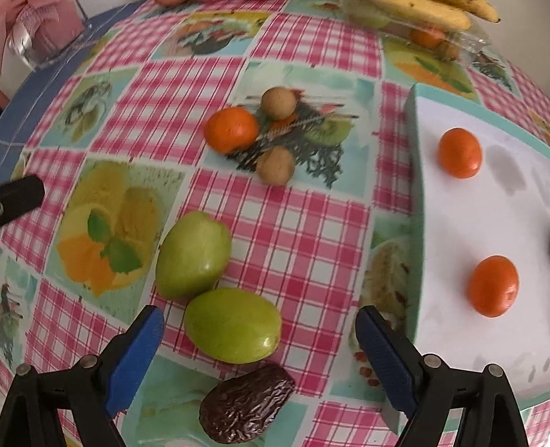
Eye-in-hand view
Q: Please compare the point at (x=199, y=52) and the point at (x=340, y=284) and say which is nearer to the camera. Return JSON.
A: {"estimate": "point at (x=340, y=284)"}
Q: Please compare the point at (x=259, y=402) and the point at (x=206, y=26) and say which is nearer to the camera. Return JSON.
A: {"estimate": "point at (x=259, y=402)"}
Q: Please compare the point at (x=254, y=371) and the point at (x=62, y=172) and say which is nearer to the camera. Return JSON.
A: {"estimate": "point at (x=254, y=371)"}
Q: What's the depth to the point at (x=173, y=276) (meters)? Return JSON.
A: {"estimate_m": 0.119}
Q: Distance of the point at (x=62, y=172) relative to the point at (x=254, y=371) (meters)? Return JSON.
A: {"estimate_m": 0.247}
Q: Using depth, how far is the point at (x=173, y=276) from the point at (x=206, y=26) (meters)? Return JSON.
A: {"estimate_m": 0.290}
